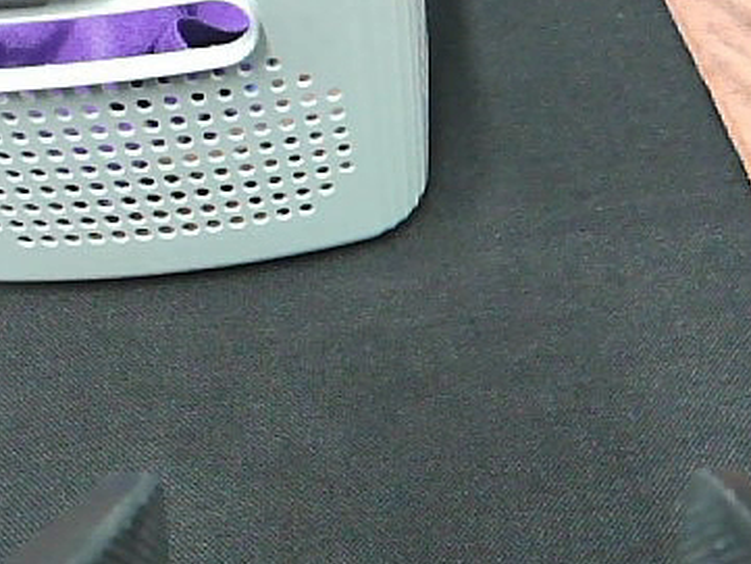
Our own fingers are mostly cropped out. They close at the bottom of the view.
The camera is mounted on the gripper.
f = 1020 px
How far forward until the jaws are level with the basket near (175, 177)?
around 12 inches
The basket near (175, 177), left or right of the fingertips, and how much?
left 4 inches
